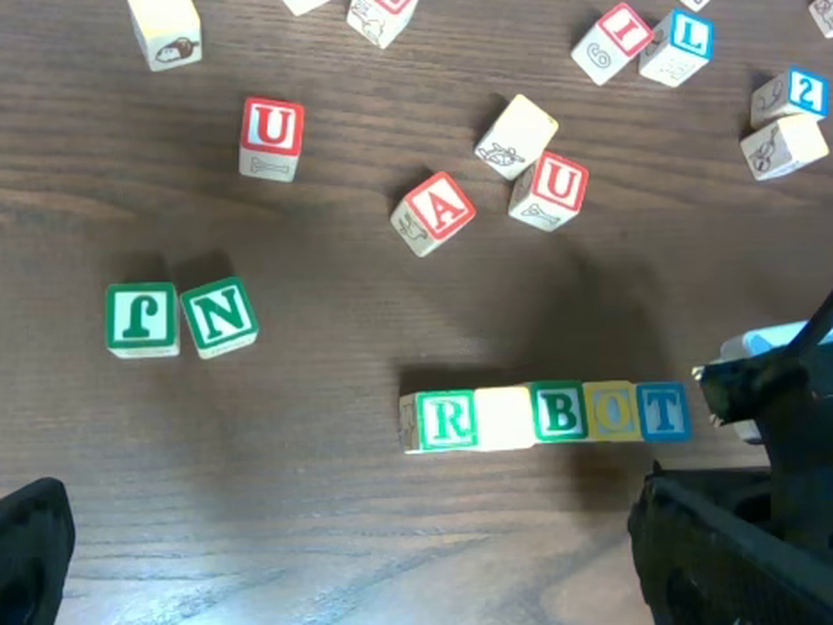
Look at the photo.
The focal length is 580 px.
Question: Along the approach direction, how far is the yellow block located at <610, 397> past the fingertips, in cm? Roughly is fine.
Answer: Approximately 18 cm.

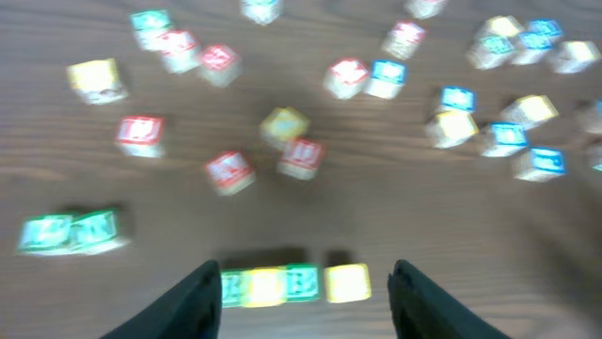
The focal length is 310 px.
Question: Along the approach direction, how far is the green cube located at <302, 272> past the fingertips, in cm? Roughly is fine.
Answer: Approximately 13 cm.

